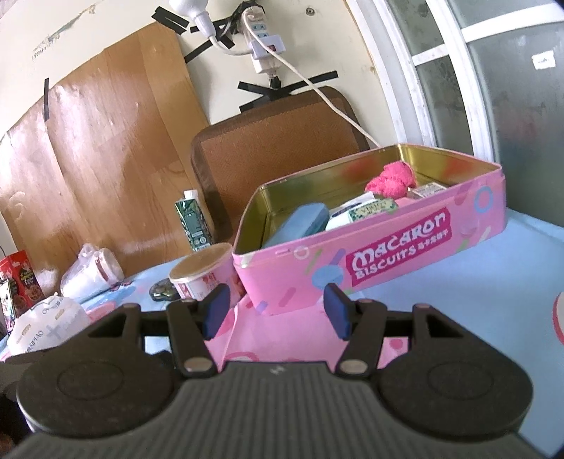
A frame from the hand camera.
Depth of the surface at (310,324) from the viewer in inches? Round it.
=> Roughly 8 in from the viewpoint.
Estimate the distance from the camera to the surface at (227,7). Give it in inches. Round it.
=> The surface at (227,7) sits about 17 in away.
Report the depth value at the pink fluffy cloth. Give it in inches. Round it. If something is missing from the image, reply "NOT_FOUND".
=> It's about 14 in away.
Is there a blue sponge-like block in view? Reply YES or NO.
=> YES
